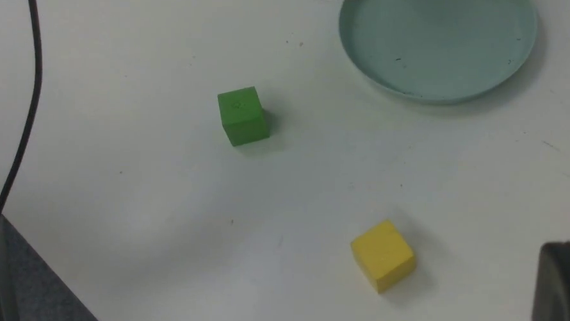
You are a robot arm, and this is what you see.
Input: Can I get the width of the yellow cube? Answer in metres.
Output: 0.038 m
